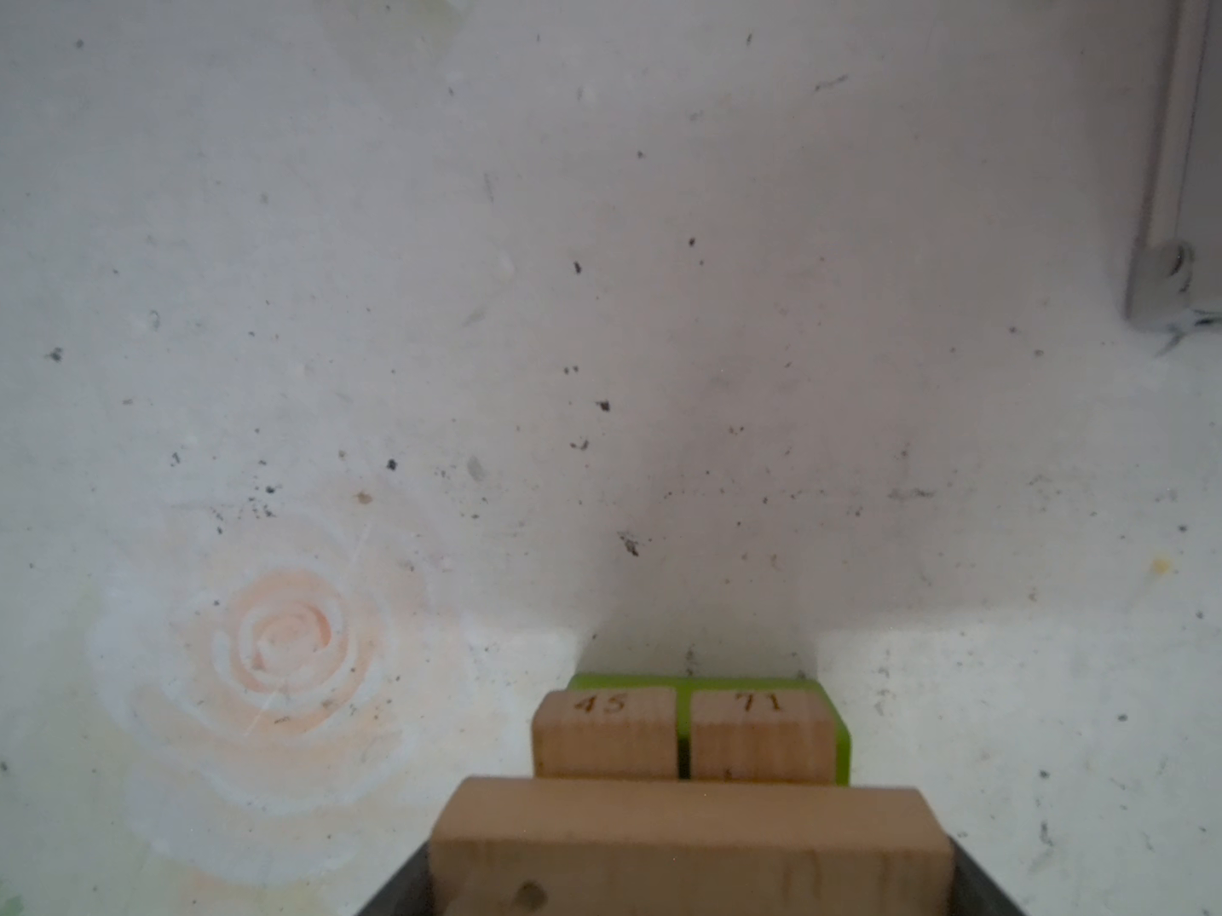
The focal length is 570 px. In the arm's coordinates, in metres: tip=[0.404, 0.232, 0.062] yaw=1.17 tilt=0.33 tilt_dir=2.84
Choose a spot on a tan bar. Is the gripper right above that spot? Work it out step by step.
Tan bar: at (694, 876)
Going straight down, the gripper lands at: (683, 867)
Gap right in the picture ≈ 0.002 m
Gap up in the picture ≈ 0.006 m
Picture right, in the arm's axes = (cos(yaw), sin(yaw)) = (cos(1.17), sin(1.17)) = (0.390, 0.921)
Picture up, in the arm's axes = (-sin(yaw), cos(yaw)) = (-0.921, 0.390)
Move = gap right · picture right + gap up · picture up = 0.002 · (0.390, 0.921) + 0.006 · (-0.921, 0.390) = (-0.005, 0.004) m
New position = tip + move = (0.404, 0.232) + (-0.005, 0.004) = (0.399, 0.236) m
Distance to move = √((-0.005)² + 0.004²) = 0.006 m
Lined up (within 0.02 m)? 0.006 < 0.02, so yes
